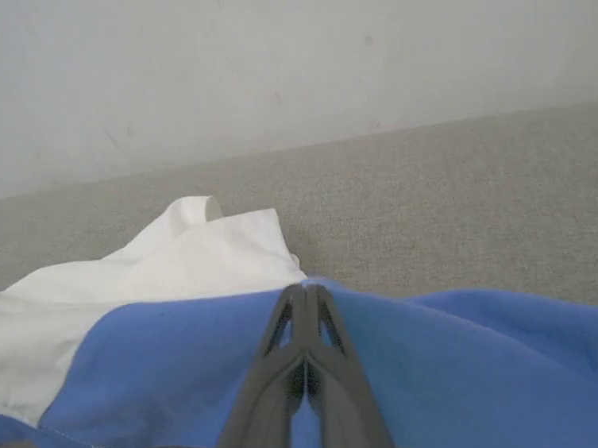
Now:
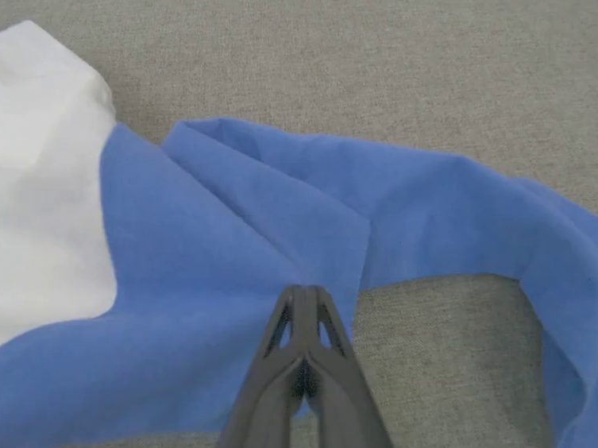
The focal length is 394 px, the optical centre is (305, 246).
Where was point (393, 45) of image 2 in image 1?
[596, 232]
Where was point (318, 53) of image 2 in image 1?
[523, 241]
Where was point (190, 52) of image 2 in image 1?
[407, 239]
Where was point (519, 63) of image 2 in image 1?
out of view
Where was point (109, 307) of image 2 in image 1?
out of view
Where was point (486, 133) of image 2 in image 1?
out of view
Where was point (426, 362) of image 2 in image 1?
out of view
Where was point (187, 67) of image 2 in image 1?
[407, 253]
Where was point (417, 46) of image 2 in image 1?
out of view
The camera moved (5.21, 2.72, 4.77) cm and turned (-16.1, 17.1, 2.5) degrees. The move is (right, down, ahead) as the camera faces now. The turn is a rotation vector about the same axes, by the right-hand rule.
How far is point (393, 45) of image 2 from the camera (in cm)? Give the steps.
Match in image 1: (596, 232)
Lens distortion: small
Corrected for the turn = (596, 232) rotated by (16.1, -17.1, -2.5) degrees = (449, 118)
Shift in y = 118 - 45 = 73 px
Pixels from centre = 118 - 246 = -128 px
Depth = (focal length × move down - pixels from centre × move ahead) / shift = (394 × 2.72 - (-128) × 4.77) / 73 = (1071.68 - (-610.56)) / 73 = 1682.24 / 73 = 23.0 cm
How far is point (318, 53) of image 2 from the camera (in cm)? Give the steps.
Match in image 1: (523, 241)
Lens distortion: small
Corrected for the turn = (523, 241) rotated by (16.1, -17.1, -2.5) degrees = (390, 126)
Shift in y = 126 - 53 = 73 px
Pixels from centre = 126 - 246 = -120 px
Depth = (focal length × move down - pixels from centre × move ahead) / shift = (394 × 2.72 - (-120) × 4.77) / 73 = (1071.68 - (-572.4)) / 73 = 1644.08 / 73 = 22.5 cm
